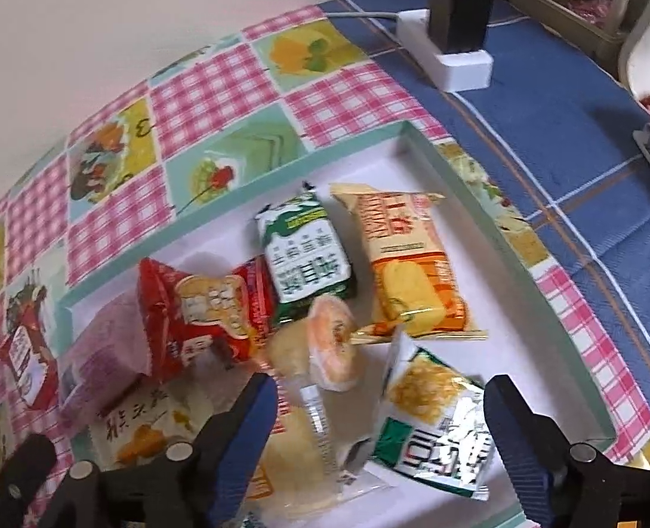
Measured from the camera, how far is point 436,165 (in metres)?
0.222

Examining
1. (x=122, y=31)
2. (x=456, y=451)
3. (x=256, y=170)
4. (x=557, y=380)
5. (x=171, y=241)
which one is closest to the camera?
(x=456, y=451)

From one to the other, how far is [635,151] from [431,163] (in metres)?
0.196

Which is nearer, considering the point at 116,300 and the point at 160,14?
the point at 116,300

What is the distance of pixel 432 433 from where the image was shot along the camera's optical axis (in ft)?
0.451

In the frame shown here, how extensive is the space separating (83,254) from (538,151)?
0.396 meters

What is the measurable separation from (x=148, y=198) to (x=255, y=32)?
236mm

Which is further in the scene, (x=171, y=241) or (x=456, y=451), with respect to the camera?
(x=171, y=241)

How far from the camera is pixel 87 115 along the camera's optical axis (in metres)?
0.374

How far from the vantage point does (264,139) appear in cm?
29.3

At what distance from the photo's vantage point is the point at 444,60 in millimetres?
259

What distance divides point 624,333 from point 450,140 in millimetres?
185

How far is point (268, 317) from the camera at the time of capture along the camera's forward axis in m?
0.200

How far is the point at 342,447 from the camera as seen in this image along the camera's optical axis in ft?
0.479

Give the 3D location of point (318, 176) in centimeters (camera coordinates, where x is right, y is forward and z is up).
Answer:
(-0.5, 24.4, 5.9)

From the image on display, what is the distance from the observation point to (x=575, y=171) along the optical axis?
22.2 centimetres

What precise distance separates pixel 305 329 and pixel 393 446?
67 millimetres

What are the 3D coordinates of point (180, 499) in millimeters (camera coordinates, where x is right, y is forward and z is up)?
(-31, 60, -47)

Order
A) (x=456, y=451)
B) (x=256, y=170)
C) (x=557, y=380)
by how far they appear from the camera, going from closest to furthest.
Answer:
(x=456, y=451), (x=557, y=380), (x=256, y=170)

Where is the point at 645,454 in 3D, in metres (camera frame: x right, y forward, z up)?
(0.183, 0.130, -0.112)

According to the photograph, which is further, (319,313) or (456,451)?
(319,313)

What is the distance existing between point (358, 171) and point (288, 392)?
0.529ft

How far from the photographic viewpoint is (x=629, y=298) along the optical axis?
0.570ft
